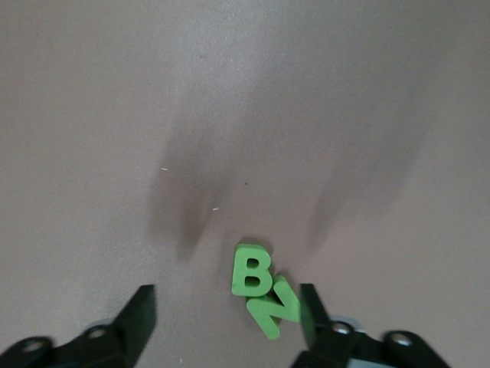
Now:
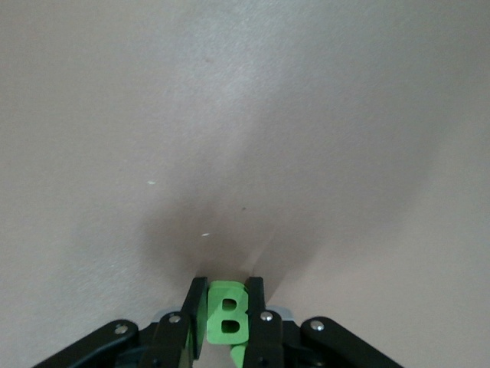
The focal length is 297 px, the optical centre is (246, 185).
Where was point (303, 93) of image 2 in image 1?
[289, 76]
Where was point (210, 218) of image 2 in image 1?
[218, 195]
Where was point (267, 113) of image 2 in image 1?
[259, 97]
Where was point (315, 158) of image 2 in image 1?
[305, 133]
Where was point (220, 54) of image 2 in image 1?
[212, 49]
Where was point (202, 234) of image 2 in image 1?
[213, 209]
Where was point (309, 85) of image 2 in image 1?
[294, 68]
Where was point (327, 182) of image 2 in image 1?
[317, 153]
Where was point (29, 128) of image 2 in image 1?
[57, 132]
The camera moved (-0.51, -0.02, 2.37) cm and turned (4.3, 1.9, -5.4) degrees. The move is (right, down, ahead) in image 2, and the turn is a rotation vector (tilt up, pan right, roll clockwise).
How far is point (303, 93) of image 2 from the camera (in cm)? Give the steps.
Same point in image 1: (289, 76)
Lens distortion: small
Corrected for the turn = (289, 76) rotated by (-4.3, -1.9, 5.4) degrees = (287, 105)
Parallax in x = 287 - 303 = -16 px
Pixels from centre = 287 - 246 = 41 px
Depth = (focal length × move right - pixels from centre × move ahead) / parallax = (297 × (-0.51) - 41 × 2.37) / (-16) = (-151.47 - 97.17) / (-16) = -248.64 / (-16) = 15.5 cm
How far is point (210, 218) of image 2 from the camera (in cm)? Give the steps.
Same point in image 1: (218, 195)
Lens distortion: small
Corrected for the turn = (218, 195) rotated by (-4.3, -1.9, 5.4) degrees = (206, 214)
Parallax in x = 206 - 210 = -4 px, too small to triangulate
Estimated depth ≈ 15.7 cm
